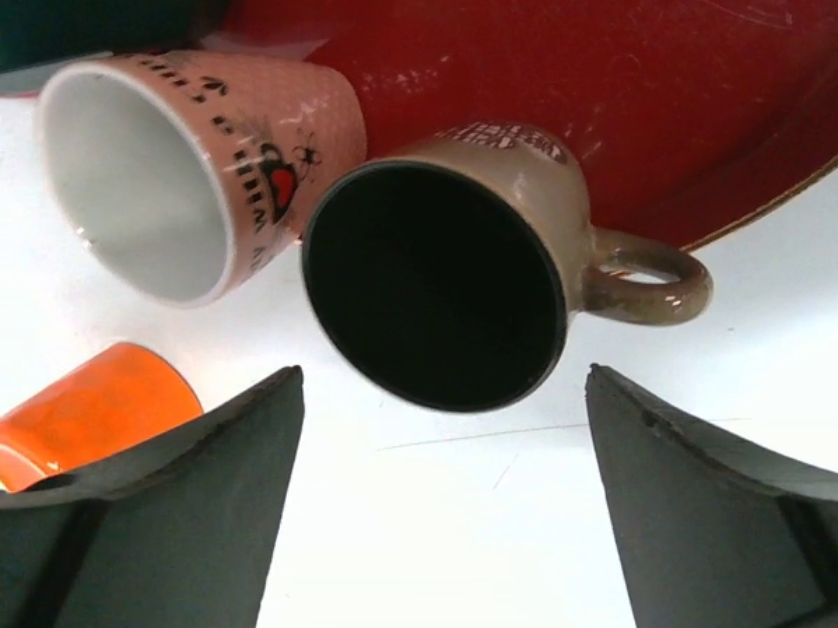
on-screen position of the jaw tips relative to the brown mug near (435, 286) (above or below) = Below
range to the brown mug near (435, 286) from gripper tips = 1 inch
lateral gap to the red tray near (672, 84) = Right by 3 inches
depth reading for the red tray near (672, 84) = 7 inches
